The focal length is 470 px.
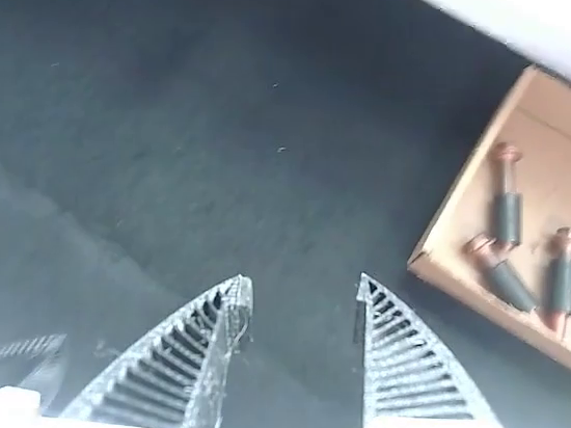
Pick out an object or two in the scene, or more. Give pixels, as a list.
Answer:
- cardboard box [460, 199]

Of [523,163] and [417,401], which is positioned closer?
[417,401]

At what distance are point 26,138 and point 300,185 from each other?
207 mm

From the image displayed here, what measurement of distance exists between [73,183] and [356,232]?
0.206 meters

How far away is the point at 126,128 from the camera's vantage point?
1.156ft

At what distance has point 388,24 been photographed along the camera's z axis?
38.6 centimetres

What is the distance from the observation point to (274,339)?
12.14 inches

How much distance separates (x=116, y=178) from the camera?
33.9 cm

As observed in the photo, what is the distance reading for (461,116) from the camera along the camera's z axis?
0.365m

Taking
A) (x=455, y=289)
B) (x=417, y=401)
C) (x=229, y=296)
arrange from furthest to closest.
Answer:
(x=455, y=289) → (x=229, y=296) → (x=417, y=401)

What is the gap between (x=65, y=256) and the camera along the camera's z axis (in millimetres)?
319

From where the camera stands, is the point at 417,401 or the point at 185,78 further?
the point at 185,78

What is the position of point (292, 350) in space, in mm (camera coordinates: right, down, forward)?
(4, 89, 307)

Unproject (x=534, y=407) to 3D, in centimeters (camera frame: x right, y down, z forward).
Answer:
(15.5, 12.1, 29.9)

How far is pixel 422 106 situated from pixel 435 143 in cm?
3.2

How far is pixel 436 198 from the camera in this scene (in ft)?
1.128

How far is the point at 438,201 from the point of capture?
343 millimetres

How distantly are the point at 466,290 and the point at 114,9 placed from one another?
0.340 meters
